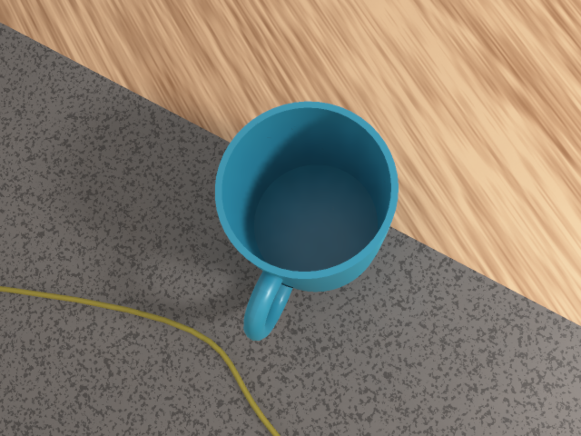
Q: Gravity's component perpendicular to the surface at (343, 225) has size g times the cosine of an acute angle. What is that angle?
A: around 0 degrees
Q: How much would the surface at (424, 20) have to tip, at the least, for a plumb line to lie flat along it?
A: around 90 degrees
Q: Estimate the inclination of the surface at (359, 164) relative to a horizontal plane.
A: around 89 degrees
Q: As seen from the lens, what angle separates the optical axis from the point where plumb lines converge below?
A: around 14 degrees
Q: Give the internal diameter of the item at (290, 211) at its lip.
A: around 74 millimetres
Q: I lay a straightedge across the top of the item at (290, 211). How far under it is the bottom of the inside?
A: around 78 millimetres
